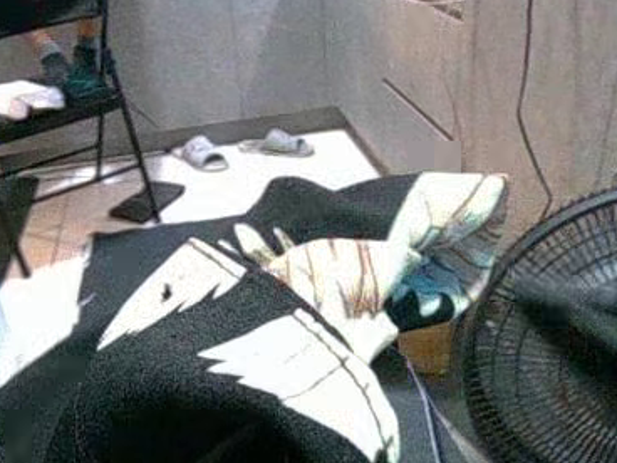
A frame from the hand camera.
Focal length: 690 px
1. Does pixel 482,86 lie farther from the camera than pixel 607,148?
yes
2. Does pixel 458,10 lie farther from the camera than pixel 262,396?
yes
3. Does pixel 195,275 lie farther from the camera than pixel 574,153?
no
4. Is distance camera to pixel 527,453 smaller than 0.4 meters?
no
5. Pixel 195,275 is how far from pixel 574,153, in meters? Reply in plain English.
Around 1.033 meters.
